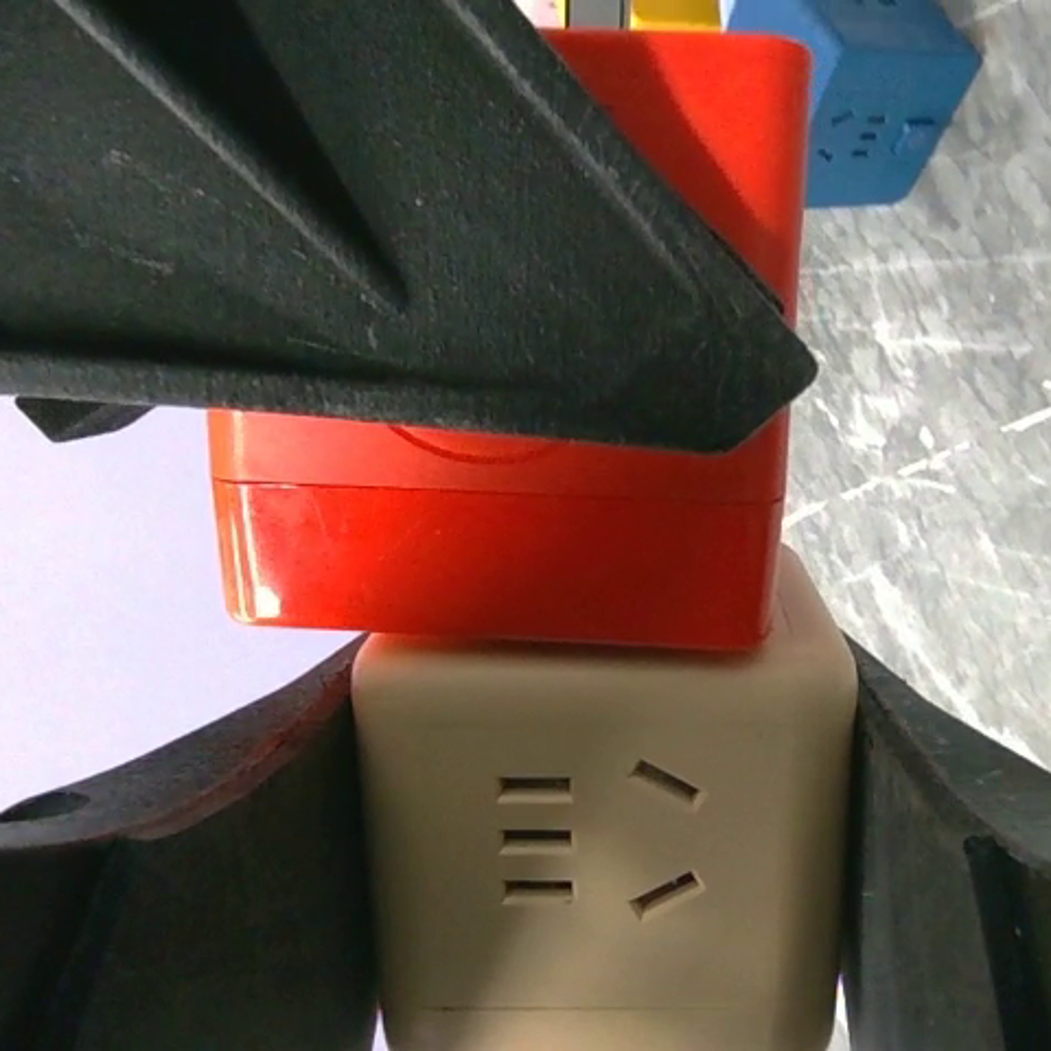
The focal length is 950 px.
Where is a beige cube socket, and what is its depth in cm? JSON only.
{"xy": [607, 787], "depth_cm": 10.3}
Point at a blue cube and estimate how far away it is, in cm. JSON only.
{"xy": [896, 60], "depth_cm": 29.0}
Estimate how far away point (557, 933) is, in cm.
10.7
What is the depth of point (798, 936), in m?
0.108
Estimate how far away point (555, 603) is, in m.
0.099
